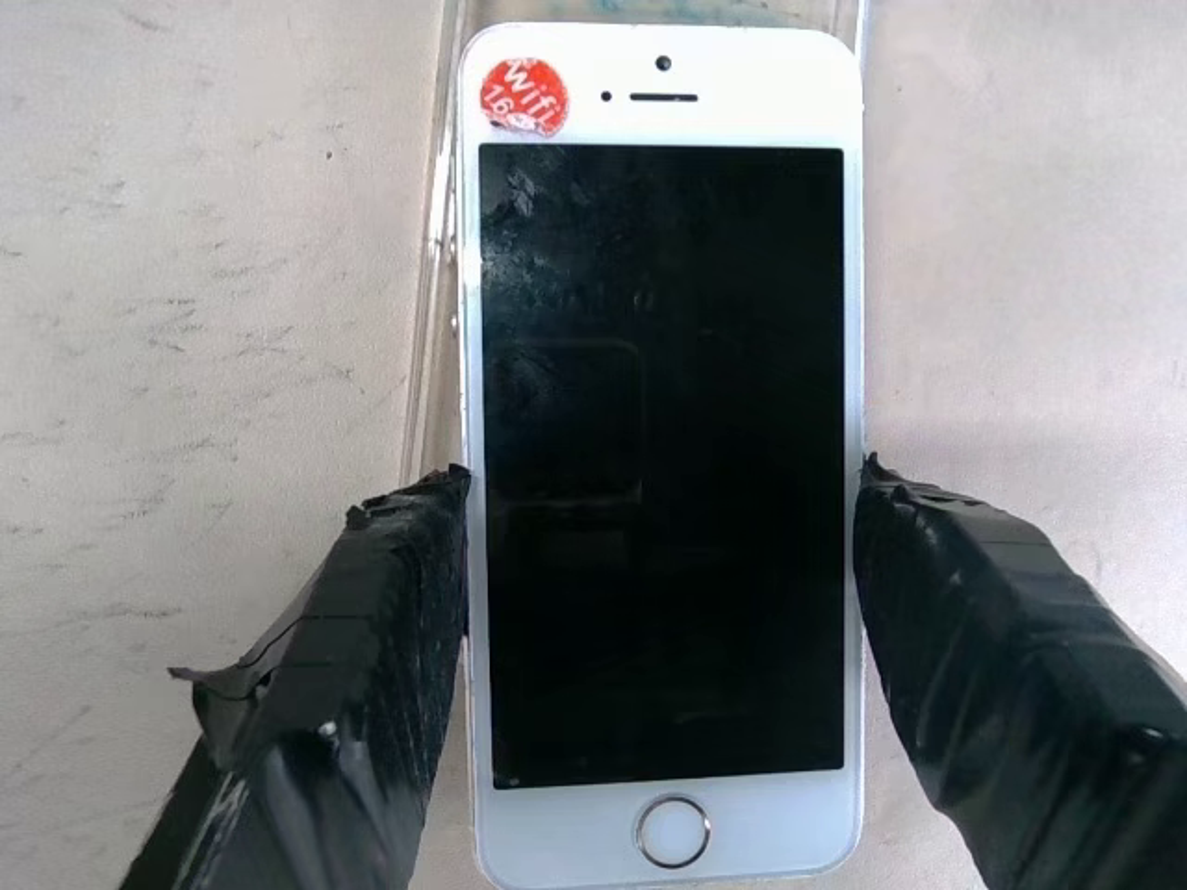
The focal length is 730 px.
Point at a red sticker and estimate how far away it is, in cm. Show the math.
Location: (522, 95)
Edge pixels: (481, 88), (567, 102)
Apparent size = sqrt((567 - 481)^2 + (102 - 88)^2) = 87 px
True size: about 1.1 cm
Depth = focal length * true size / apparent size = 730 * 1.1 / 87 = 9.2 cm
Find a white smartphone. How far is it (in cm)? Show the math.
Location: (663, 455)
Edge pixels: (463, 456), (862, 454)
Apparent size = sqrt((862 - 463)^2 + (456 - 454)^2) = 399 px
True size: about 5.3 cm
Depth = focal length * true size / apparent size = 730 * 5.3 / 399 = 9.7 cm
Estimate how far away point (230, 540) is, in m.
0.106
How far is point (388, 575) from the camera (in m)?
0.069
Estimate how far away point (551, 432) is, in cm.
9.6
